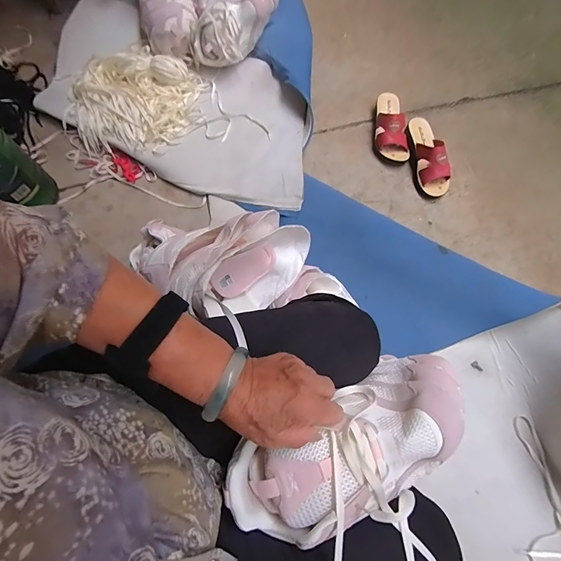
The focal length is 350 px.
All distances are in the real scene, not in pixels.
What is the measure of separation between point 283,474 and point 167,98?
963 mm

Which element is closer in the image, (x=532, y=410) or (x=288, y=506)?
(x=288, y=506)

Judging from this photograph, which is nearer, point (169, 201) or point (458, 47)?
point (169, 201)

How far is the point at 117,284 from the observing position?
10.18 inches

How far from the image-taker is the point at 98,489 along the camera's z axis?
0.198 metres

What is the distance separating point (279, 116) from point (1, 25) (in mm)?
882

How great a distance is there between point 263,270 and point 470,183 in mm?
659

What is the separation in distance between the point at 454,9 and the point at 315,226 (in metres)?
0.948

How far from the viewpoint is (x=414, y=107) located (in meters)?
1.001

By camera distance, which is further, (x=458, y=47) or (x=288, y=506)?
(x=458, y=47)

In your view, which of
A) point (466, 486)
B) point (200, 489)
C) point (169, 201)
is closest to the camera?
point (200, 489)

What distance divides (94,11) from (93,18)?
22mm

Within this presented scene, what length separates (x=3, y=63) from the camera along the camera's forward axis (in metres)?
1.019

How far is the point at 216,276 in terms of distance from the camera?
58.9 cm

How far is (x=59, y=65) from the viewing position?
0.990m

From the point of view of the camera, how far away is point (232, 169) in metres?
0.906

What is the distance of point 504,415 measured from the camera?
73.1 centimetres

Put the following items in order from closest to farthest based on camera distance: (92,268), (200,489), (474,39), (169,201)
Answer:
(92,268) < (200,489) < (169,201) < (474,39)

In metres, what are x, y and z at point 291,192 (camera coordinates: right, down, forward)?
(0.027, -0.218, 0.865)

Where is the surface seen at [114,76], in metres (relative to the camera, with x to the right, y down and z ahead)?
(-0.449, -0.551, 0.937)

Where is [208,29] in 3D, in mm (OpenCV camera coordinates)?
(-188, -653, 903)

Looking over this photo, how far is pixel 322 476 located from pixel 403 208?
0.740m

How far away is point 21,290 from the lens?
223 millimetres
